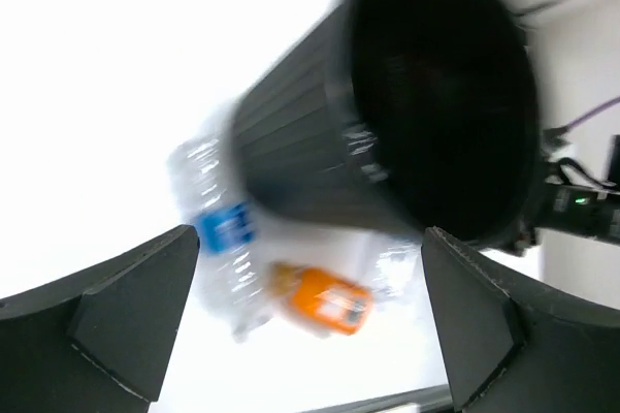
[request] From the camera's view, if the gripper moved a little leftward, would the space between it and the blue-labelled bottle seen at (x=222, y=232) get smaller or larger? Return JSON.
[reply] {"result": "smaller"}
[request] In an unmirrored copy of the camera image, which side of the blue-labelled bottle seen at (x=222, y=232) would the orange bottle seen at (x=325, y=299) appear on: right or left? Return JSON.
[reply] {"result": "right"}
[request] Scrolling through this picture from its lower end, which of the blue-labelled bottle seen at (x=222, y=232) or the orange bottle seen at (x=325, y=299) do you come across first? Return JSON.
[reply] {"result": "the orange bottle"}
